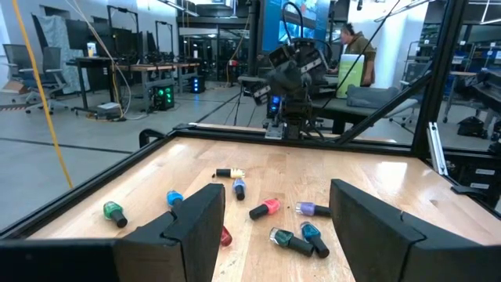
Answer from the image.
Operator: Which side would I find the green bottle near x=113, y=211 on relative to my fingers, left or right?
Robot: left
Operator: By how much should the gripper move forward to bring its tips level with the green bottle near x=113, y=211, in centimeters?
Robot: around 22.7 centimeters
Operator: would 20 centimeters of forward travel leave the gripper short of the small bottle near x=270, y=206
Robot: yes
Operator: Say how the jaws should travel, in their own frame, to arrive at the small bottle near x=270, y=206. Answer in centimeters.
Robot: right by 1.8 centimeters, then down by 18.5 centimeters, then forward by 26.3 centimeters
